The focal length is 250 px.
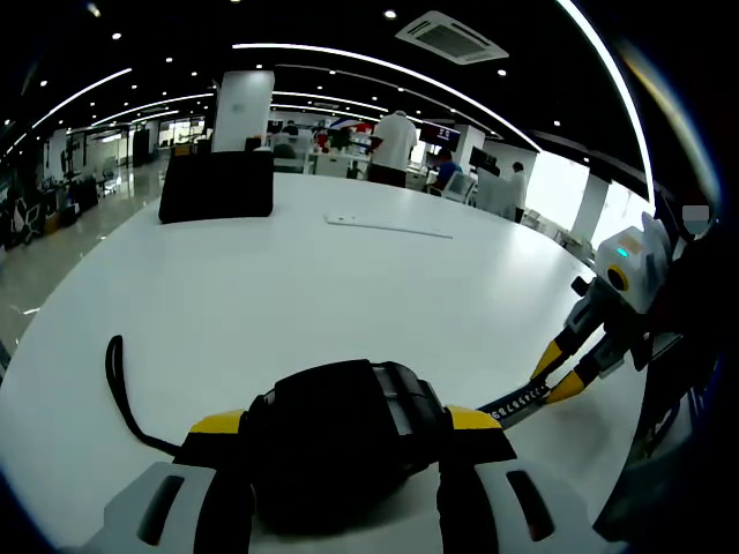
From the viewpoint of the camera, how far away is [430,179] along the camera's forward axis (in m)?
3.344

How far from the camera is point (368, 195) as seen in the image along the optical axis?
0.716 m

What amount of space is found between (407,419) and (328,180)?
88.8cm

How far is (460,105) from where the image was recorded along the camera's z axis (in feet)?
13.496

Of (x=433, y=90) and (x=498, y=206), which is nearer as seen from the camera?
(x=498, y=206)

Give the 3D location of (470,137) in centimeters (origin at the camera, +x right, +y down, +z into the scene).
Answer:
(310.2, -412.0, 510.8)

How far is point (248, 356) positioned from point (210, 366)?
0.032 metres

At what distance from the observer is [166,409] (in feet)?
0.381

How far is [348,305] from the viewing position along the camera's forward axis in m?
0.252

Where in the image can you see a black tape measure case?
(348, 433)

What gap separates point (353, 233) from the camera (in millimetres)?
422

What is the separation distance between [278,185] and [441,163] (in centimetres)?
319.5

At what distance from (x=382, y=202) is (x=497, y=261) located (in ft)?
1.185

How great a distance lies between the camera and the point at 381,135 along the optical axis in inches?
101.30

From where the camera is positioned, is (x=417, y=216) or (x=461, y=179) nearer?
(x=417, y=216)

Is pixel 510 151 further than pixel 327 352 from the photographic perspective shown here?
Yes

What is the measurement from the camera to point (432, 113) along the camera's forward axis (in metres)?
5.328

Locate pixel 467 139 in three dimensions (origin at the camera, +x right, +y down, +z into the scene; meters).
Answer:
(2.983, -4.054, 5.113)
